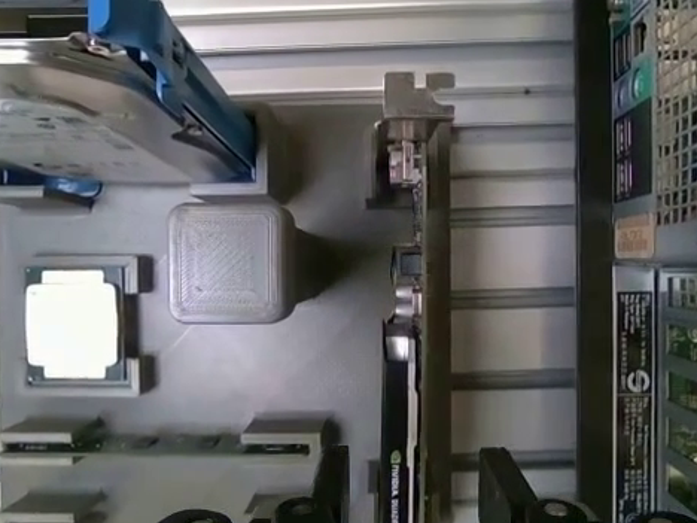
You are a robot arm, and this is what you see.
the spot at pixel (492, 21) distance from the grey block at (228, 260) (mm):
206
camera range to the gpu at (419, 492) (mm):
202
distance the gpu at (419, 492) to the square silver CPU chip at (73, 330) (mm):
171
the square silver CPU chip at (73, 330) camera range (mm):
270
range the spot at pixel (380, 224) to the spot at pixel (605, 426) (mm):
138
